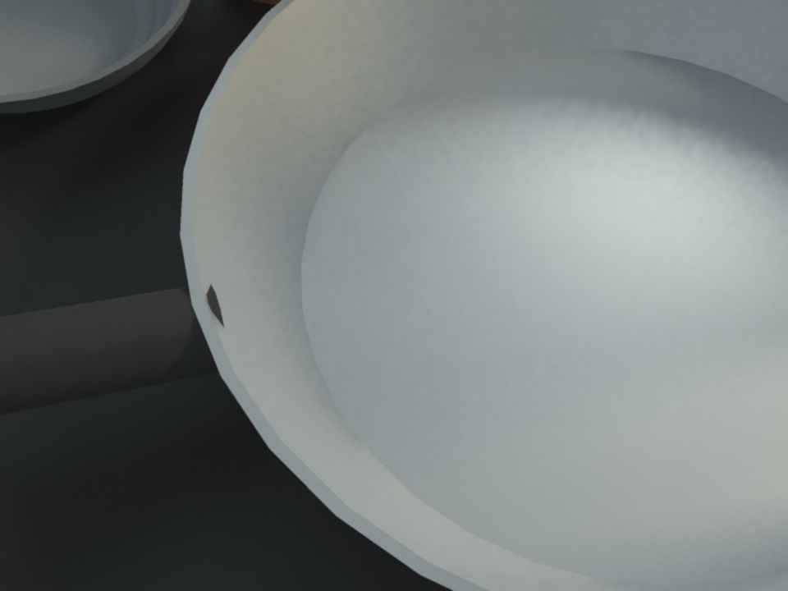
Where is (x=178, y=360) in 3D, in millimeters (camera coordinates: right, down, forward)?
(-50, 15, 223)

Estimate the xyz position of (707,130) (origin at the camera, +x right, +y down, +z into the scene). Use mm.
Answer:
(101, -53, 311)

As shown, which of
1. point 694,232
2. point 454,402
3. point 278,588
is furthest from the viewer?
point 694,232

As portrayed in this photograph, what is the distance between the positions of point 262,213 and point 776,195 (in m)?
0.157

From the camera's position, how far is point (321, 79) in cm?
29.5

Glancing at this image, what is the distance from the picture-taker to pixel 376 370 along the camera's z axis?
0.858 feet

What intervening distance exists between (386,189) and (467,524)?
0.109 meters

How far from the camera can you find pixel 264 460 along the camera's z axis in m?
0.251

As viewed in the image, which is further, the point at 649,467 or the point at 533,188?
the point at 533,188

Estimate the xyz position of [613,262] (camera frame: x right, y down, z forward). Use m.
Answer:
(0.064, -0.010, 0.282)

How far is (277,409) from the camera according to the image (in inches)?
8.60

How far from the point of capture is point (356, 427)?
252 mm

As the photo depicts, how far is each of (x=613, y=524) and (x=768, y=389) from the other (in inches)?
2.36

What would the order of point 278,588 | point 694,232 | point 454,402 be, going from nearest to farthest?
point 278,588 < point 454,402 < point 694,232

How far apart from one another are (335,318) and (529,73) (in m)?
0.116

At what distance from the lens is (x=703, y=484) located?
0.800 ft

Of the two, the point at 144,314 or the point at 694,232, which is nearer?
the point at 144,314

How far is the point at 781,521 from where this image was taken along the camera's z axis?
0.239m

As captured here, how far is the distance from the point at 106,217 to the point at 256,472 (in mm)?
99

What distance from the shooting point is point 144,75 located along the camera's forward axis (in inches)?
12.98

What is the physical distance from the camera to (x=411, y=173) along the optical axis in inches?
11.84

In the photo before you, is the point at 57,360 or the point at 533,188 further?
the point at 533,188

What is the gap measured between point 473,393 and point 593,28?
0.146m
